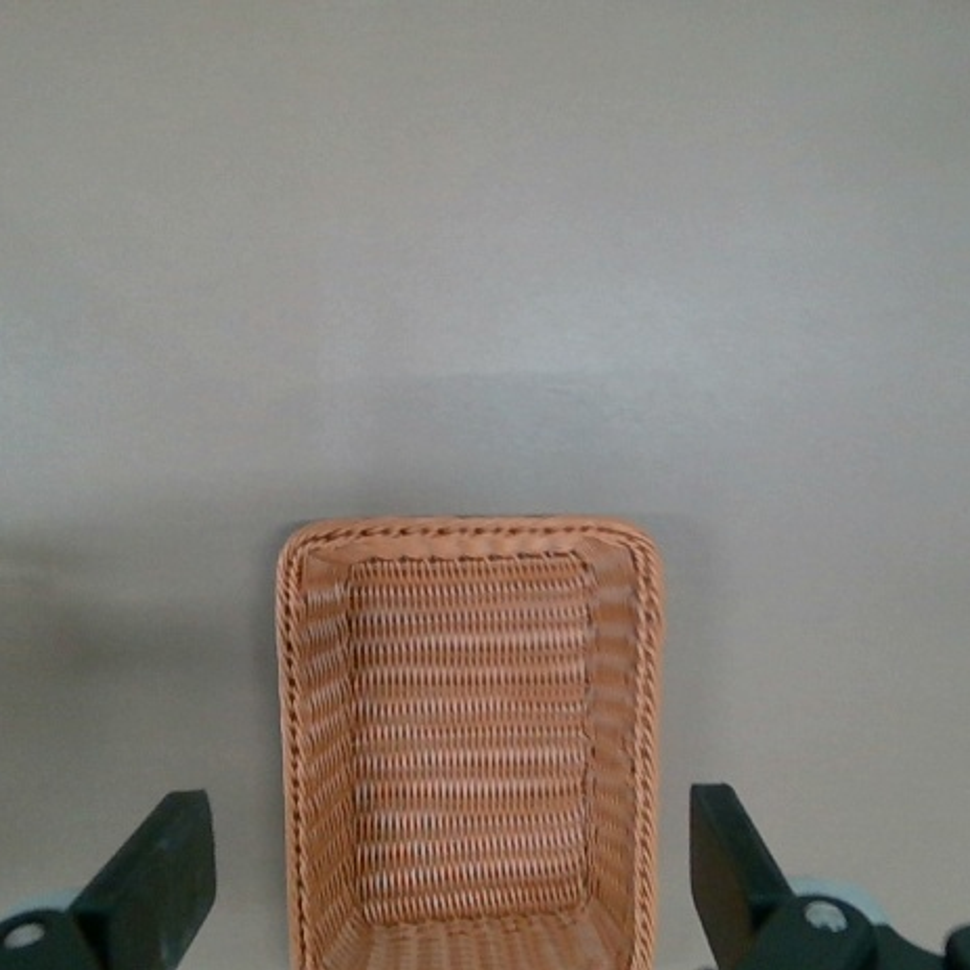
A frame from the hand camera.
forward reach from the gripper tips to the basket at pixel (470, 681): 40.6 centimeters
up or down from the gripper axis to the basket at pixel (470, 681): down
